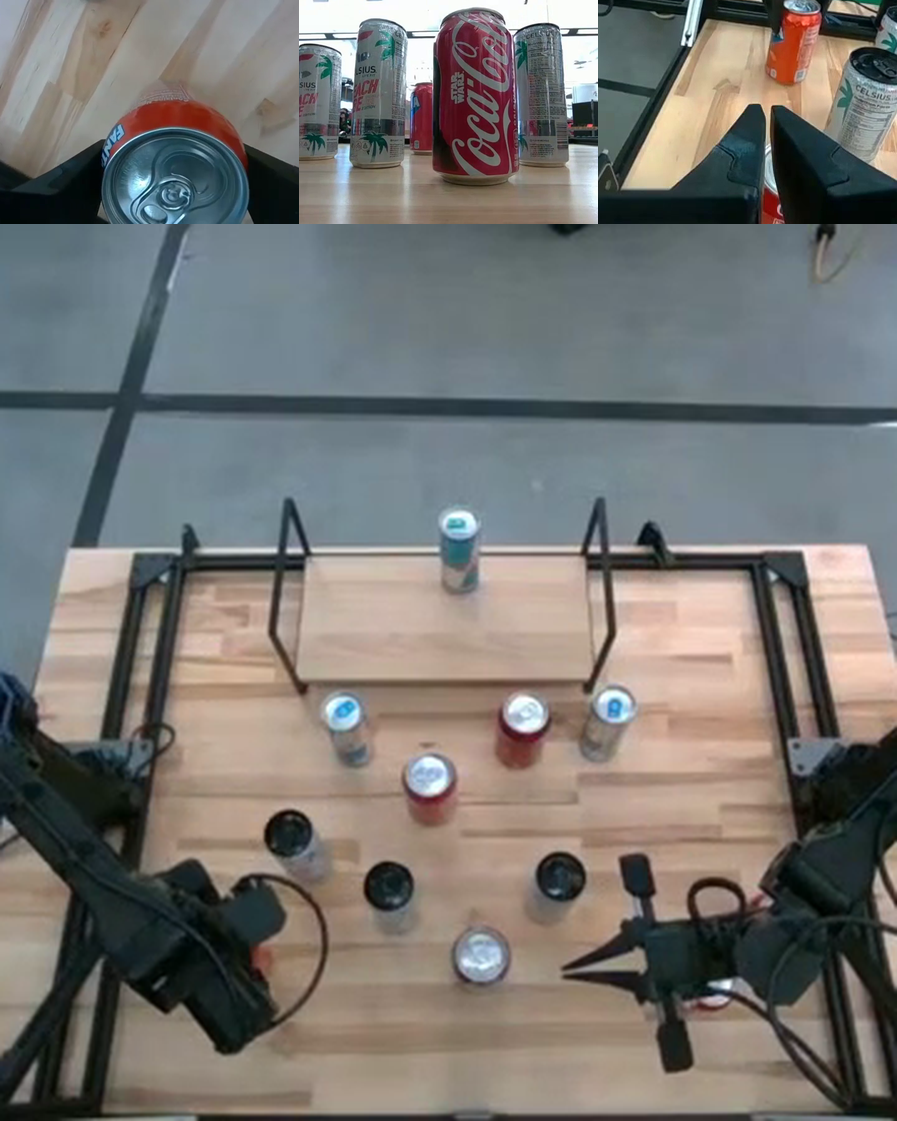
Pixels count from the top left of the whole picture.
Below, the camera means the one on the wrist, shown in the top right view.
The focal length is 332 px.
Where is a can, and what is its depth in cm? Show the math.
Pixel: (792, 39)
Endpoints: (780, 35), (814, 45)
Size in pixels = √((814 − 780)² + (45 − 35)²) = 35 px
Real size ≈ 5.1 cm
Distance from the camera = focal length × real size / size in pixels = 332 × 5.1 / 35 = 48.4 cm
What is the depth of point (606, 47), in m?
2.075
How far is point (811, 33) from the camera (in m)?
0.446
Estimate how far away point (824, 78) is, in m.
0.532
